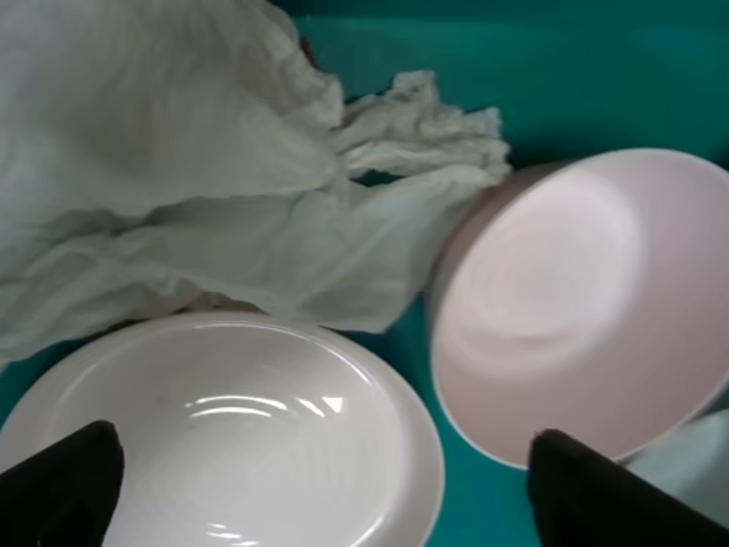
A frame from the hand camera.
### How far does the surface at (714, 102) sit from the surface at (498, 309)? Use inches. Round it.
5 in

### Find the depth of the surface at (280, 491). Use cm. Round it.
23 cm

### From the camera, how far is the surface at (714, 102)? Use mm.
201 mm

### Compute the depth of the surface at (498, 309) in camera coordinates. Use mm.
215 mm

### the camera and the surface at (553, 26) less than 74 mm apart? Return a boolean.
false

